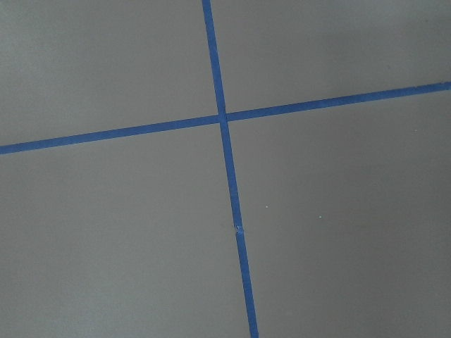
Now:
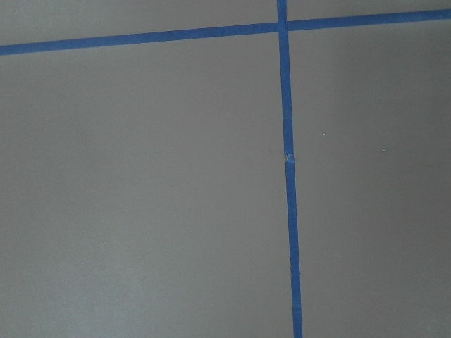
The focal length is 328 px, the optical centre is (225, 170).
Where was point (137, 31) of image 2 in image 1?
[97, 129]
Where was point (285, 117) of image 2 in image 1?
[232, 194]
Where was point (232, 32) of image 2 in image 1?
[180, 125]
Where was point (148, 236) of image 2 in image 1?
[117, 311]
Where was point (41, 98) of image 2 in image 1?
[14, 193]
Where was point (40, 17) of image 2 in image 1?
[10, 122]
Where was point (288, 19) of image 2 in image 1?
[227, 111]
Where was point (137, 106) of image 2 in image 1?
[100, 194]
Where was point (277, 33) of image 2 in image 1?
[218, 124]
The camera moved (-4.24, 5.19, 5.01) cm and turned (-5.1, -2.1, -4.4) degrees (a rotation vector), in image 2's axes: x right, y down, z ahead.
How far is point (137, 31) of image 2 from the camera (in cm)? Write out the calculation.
In image 1: (97, 129)
Lens distortion: small
With the camera's turn undone = (97, 129) rotated by (5.1, 2.1, 4.4) degrees = (113, 90)
Disparity in y = 90 - 31 = 59 px
Pixels from centre = 90 - 170 = -80 px
Depth = (focal length × move down - pixels from centre × move ahead) / disparity = (328 × 5.19 - (-80) × 5.01) / 59 = (1702.32 - (-400.8)) / 59 = 2103.12 / 59 = 35.6 cm
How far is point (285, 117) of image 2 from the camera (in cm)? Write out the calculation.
In image 1: (232, 194)
Lens distortion: small
With the camera's turn undone = (232, 194) rotated by (5.1, 2.1, 4.4) degrees = (243, 166)
Disparity in y = 166 - 117 = 49 px
Pixels from centre = 166 - 170 = -4 px
Depth = (focal length × move down - pixels from centre × move ahead) / disparity = (328 × 5.19 - (-4) × 5.01) / 49 = (1702.32 - (-20.04)) / 49 = 1722.36 / 49 = 35.2 cm
